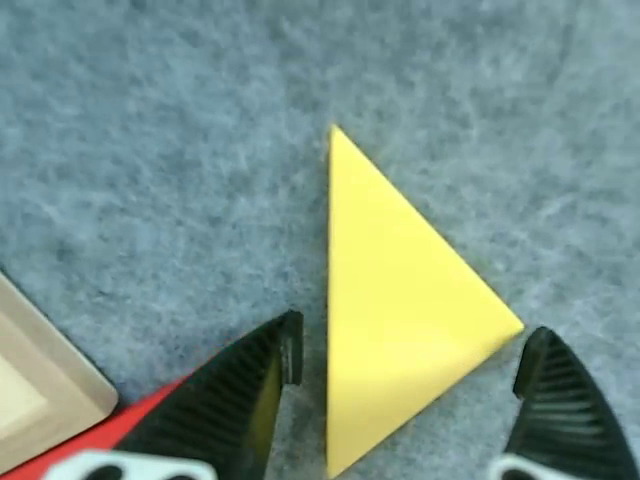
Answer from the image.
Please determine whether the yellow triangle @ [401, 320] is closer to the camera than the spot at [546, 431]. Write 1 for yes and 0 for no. 0
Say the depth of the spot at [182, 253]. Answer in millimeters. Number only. 116
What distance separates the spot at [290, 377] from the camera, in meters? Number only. 0.112
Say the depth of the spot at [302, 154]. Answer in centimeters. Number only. 10.6
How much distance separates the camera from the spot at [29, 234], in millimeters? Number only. 115
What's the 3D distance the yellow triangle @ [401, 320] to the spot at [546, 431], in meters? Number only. 0.037
